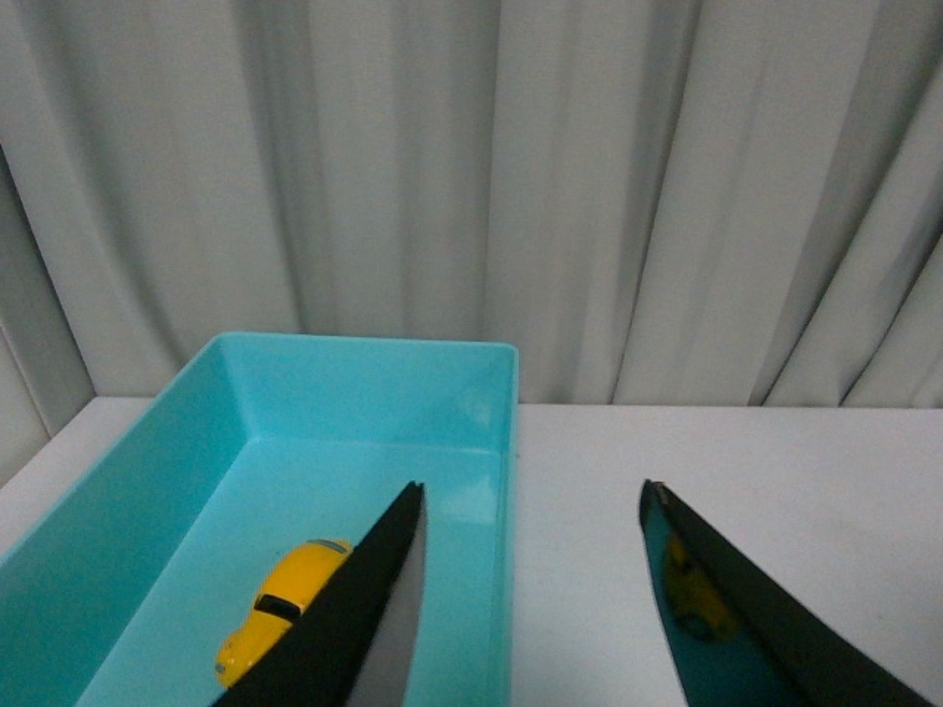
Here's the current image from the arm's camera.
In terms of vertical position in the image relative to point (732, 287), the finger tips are further down.
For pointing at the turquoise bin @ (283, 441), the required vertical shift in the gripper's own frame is down.
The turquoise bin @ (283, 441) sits 442 millimetres from the gripper's fingertips.
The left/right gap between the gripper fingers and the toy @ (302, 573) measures 105 millimetres left.
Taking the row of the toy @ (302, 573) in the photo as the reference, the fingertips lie above it.
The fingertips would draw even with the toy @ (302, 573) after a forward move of 153 millimetres.
